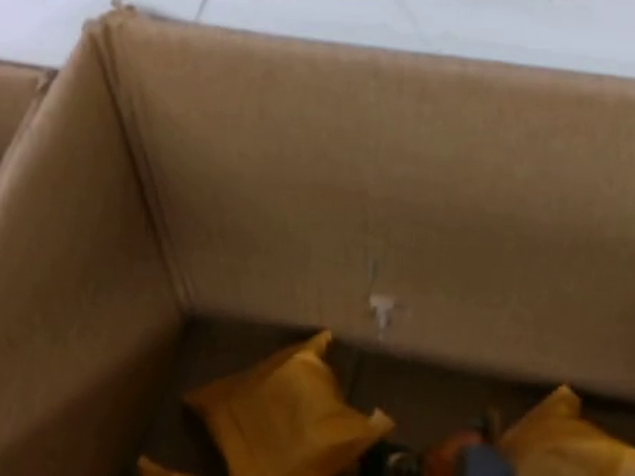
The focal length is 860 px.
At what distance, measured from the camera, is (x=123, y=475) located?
0.362m

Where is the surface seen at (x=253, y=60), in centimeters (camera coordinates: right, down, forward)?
(-2.0, -5.4, 26.8)

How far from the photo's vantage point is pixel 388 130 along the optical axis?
0.280m

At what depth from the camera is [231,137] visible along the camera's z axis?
292 millimetres

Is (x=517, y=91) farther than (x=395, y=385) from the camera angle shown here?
No

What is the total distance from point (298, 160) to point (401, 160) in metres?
0.035

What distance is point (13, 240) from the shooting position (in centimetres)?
24.7

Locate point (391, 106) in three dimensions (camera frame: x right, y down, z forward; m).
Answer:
(0.023, -0.041, 0.272)

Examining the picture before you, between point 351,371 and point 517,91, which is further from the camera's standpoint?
point 351,371

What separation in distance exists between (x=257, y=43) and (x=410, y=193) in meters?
0.076

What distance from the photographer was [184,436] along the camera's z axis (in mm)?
377

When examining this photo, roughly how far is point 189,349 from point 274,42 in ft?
0.589

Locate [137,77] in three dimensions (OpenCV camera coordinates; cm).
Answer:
(-5.7, -5.1, 27.9)

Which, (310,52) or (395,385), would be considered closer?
(310,52)

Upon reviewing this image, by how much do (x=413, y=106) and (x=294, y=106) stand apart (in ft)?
0.123

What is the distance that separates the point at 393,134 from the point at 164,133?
7.9 cm

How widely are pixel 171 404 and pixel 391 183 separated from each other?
156 mm

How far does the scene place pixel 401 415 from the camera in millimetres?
380

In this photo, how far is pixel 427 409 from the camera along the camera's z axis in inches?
15.00

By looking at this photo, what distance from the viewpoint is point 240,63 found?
0.270 m

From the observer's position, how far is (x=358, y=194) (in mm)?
306
